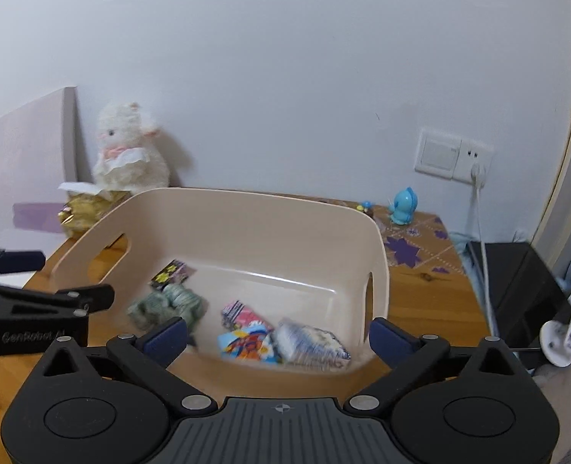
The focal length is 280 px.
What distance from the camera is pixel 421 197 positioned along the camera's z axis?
1.832ft

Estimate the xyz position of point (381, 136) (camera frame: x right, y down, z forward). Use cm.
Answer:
(18.4, -18.7, 50.6)

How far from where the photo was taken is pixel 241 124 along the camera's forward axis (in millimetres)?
534

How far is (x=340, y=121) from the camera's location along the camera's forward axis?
0.503 meters

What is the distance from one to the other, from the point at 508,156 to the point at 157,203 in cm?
67.4

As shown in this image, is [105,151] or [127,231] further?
[105,151]

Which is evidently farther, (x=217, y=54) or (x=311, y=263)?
(x=217, y=54)

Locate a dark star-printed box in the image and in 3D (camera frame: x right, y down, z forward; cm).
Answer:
(172, 273), at (-14.7, 5.2, 34.6)

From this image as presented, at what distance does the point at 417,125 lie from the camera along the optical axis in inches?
18.89

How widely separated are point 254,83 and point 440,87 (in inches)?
13.75

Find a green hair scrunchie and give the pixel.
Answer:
[170,305]

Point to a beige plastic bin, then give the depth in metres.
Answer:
(246, 215), 0.337 metres

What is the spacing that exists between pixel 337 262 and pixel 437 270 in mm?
198

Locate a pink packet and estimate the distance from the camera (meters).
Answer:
[242,314], 0.297 meters

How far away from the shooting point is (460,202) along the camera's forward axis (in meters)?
0.546

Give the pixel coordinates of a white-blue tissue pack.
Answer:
[311, 343]

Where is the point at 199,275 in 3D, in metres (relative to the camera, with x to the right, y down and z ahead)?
(-0.118, 0.058, 0.376)

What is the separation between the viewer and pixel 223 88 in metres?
0.495

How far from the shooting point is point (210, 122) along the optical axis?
0.538m

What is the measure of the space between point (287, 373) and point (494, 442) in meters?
0.129

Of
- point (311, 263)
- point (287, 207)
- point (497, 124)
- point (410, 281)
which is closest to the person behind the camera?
point (287, 207)

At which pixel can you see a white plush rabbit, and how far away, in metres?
(128, 150), 0.468 metres

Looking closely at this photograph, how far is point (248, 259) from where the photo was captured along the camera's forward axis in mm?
368
